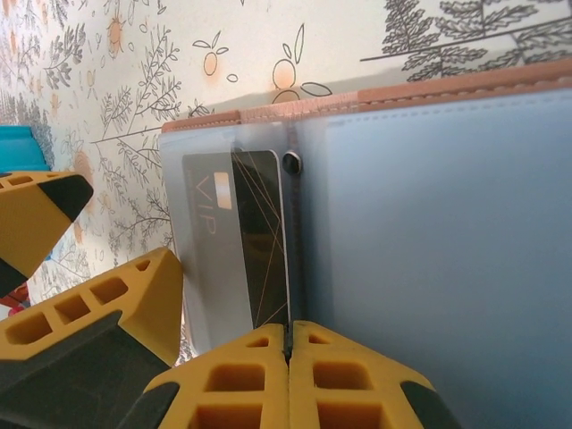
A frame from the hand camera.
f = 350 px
How far off is the point at x=488, y=214 from the point at x=105, y=319, in centimetres? Just the number. 10.6
How far off is the point at x=488, y=274 from the point at x=332, y=409, in centimetres? Just the number. 4.0
How far off is the point at x=457, y=236 from the point at x=517, y=70, in centimetres? Just the number. 3.2
distance from camera to the point at x=517, y=70, in centimetres? Just the number. 6.3
